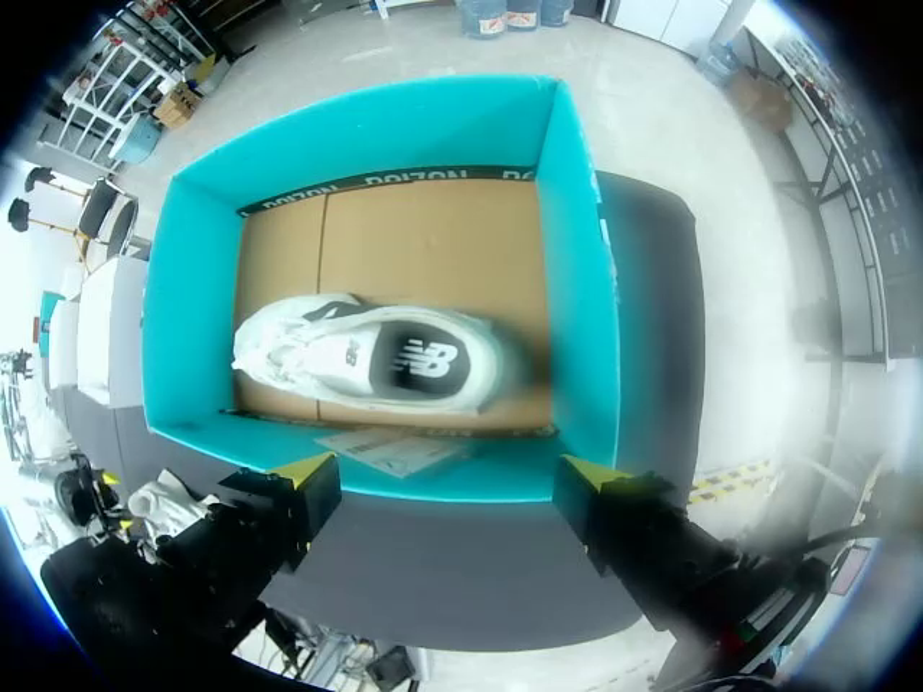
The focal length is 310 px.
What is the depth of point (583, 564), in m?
0.288
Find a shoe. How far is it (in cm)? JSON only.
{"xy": [398, 359], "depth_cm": 25.4}
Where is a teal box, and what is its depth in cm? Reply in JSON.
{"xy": [517, 123], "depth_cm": 20.4}
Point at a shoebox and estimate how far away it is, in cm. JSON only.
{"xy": [443, 193], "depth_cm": 30.5}
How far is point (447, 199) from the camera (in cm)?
30.5
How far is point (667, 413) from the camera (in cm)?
28.4
